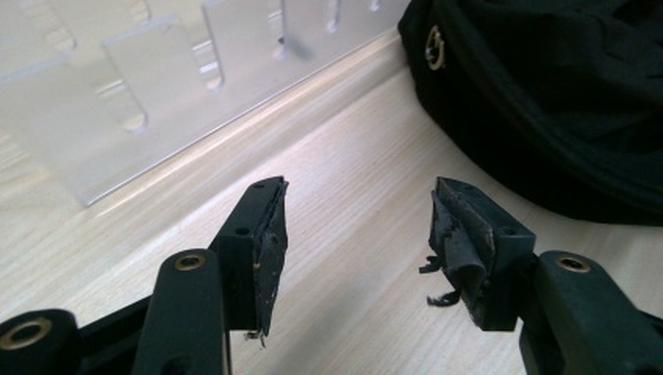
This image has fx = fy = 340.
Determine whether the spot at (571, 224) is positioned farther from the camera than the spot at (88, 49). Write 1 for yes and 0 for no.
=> 1
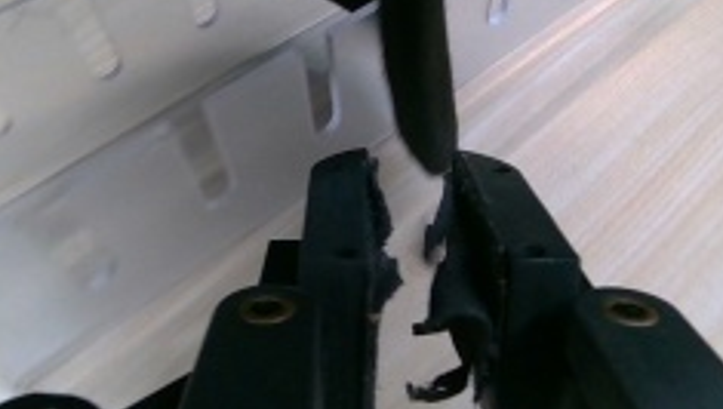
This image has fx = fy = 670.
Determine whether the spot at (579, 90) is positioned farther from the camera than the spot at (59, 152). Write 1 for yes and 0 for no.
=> 1
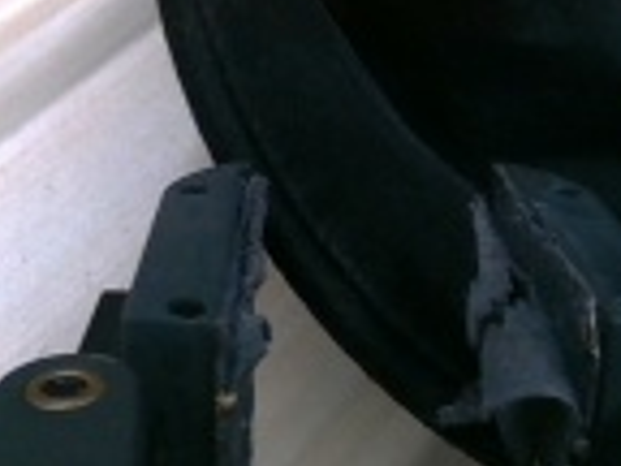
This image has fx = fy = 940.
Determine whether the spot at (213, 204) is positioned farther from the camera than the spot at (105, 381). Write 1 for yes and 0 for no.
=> 1
